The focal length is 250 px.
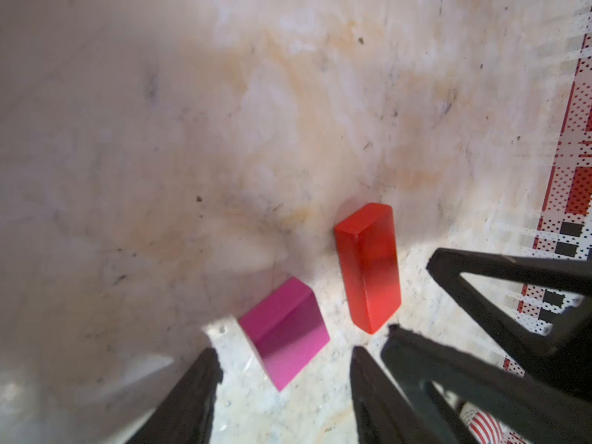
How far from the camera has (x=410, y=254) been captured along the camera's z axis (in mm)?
175

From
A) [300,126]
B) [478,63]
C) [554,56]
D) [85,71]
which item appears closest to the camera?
[85,71]

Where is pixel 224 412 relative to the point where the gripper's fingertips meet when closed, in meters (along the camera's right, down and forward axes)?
(-0.025, 0.026, 0.009)

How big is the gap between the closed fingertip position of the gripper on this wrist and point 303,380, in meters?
0.05

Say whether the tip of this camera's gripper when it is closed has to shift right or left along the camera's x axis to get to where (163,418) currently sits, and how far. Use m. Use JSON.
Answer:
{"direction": "left", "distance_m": 0.028}

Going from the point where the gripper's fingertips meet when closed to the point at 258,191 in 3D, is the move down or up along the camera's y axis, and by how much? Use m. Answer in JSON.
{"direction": "up", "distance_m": 0.060}

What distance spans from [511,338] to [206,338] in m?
0.15

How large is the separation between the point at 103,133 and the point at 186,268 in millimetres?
44

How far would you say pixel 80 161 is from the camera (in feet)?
0.20

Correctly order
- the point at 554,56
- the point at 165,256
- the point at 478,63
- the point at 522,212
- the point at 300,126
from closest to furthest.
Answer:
the point at 165,256, the point at 300,126, the point at 478,63, the point at 554,56, the point at 522,212

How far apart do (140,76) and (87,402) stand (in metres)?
0.09

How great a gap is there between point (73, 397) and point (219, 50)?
0.11 m

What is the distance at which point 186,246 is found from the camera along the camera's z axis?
0.08 meters

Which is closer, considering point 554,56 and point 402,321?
point 402,321

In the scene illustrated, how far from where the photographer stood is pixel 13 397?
6.1 cm

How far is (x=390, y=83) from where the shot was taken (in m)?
0.13

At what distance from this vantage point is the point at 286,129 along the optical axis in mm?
95

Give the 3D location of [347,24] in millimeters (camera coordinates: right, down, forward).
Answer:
(21, -76, 103)

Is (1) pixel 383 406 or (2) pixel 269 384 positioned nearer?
(1) pixel 383 406

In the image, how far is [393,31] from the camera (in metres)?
0.12

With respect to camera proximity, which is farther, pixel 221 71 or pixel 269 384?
pixel 269 384

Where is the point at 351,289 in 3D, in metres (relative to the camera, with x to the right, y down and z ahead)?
(0.029, 0.033, 0.134)

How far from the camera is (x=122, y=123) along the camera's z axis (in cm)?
6.4

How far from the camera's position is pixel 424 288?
200 millimetres

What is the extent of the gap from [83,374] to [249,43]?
0.355ft

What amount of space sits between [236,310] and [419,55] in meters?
0.15

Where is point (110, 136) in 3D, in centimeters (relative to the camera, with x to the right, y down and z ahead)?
(-4.9, -2.1, 6.3)
